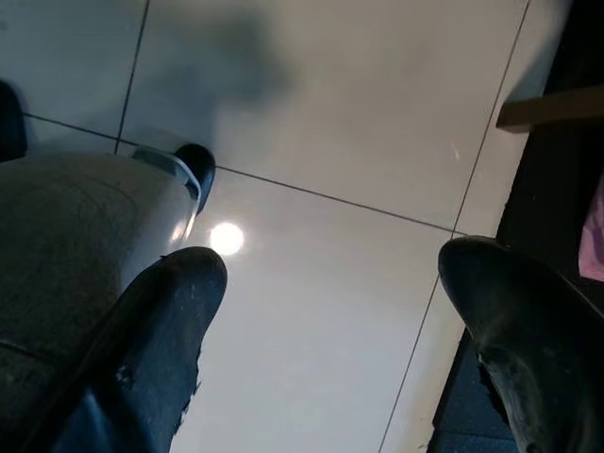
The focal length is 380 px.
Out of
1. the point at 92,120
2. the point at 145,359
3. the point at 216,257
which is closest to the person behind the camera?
the point at 145,359

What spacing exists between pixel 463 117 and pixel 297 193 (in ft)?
0.96

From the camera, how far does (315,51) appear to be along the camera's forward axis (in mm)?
552

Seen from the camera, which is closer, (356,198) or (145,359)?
(145,359)

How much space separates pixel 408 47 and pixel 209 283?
0.58m

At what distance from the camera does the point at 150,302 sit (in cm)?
6.7

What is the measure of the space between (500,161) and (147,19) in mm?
580

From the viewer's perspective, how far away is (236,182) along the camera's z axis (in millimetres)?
582

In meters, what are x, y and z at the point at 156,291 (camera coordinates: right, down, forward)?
(-0.027, 0.013, 0.069)

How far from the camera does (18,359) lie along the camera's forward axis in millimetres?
80

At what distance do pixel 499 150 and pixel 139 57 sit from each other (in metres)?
0.57

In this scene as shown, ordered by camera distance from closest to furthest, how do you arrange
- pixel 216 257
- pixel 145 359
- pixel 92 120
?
pixel 145 359 < pixel 216 257 < pixel 92 120

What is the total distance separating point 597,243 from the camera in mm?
575

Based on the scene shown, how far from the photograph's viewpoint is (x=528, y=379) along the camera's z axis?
7.0 centimetres

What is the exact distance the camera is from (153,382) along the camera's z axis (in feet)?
0.21

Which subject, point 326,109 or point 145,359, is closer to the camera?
point 145,359

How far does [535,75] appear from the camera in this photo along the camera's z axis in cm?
61.7

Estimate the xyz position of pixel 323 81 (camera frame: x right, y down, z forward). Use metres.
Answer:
(0.032, -0.208, 0.563)

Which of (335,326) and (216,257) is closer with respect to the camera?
(216,257)

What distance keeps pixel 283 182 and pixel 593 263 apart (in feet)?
1.63

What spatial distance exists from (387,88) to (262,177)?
0.768 feet

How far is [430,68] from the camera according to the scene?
1.919 feet

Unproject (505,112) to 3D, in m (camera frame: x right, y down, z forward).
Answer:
(0.330, -0.177, 0.614)
